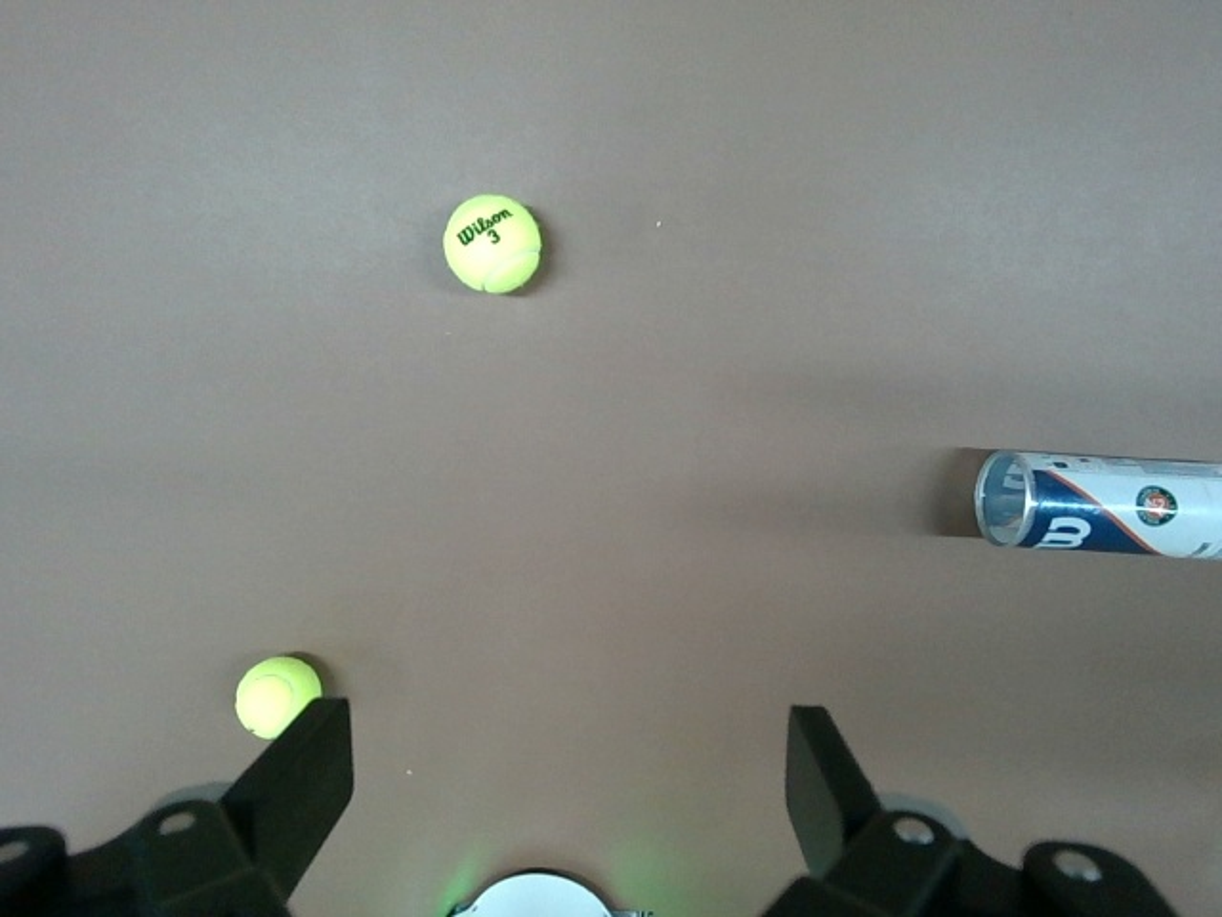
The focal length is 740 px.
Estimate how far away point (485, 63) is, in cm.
53.9
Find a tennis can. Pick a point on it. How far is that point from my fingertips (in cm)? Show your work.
Where the fingertips would meet: pixel (570, 746), depth ≈ 16.4 cm
Tennis can: pixel (1098, 505), depth ≈ 53.3 cm
Ahead = object depth − fingertip depth = 53.3 − 16.4 = 36.9 cm
Right of the fingertips ≈ 36.1 cm
Down from the fingertips ≈ -3.4 cm
Total distance = √(ahead² + right² + down²) = √(36.9² + 36.1² + (-3.4)²) = 51.7 cm
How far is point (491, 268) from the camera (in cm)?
51.9
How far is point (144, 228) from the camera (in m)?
0.573
